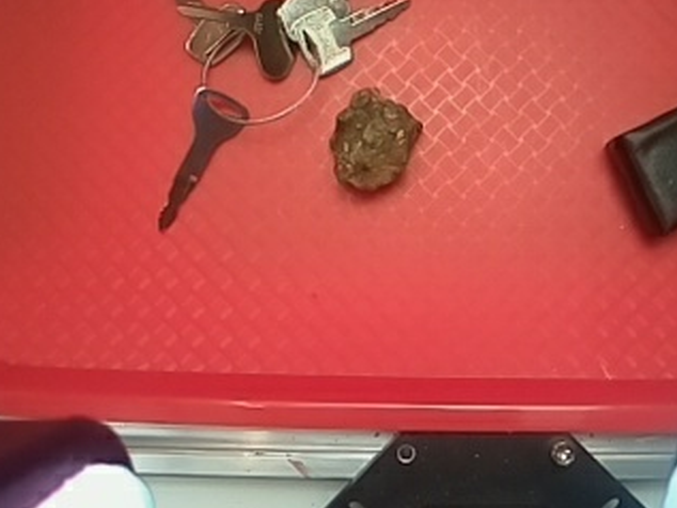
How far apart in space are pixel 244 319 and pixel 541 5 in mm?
184

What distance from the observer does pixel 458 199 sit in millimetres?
292

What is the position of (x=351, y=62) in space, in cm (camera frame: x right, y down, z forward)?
(0.5, -8.1, 29.8)

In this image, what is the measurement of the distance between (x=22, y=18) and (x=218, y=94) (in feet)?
0.327

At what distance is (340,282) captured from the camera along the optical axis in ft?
0.970

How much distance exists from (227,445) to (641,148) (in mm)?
206

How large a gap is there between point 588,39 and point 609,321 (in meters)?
0.120

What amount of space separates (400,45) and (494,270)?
103 millimetres

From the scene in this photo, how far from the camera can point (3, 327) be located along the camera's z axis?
30.9 centimetres

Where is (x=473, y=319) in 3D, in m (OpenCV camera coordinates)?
(0.055, 0.027, 0.290)

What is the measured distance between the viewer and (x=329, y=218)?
0.297 metres

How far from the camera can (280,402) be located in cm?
28.4

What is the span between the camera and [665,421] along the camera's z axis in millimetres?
267

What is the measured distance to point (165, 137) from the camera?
1.002 ft

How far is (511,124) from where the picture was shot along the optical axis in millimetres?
291

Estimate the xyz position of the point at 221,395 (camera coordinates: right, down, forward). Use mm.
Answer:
(-47, 57, 289)

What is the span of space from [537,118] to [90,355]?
214 mm

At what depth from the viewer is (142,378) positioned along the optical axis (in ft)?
0.984
